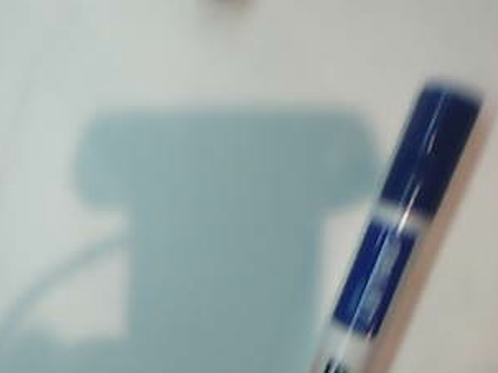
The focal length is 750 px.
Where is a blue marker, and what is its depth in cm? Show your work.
Position in the image: (363, 334)
Endpoints: (325, 332), (371, 351)
Size in the image = √((371 − 325)² + (351 − 332)²) = 50 px
Real size ≈ 1.3 cm
Distance = focal length × real size ÷ size in the image = 750 × 1.3 ÷ 50 = 19.5 cm
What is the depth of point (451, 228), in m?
0.20
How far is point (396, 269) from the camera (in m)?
0.19
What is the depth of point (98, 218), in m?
0.23
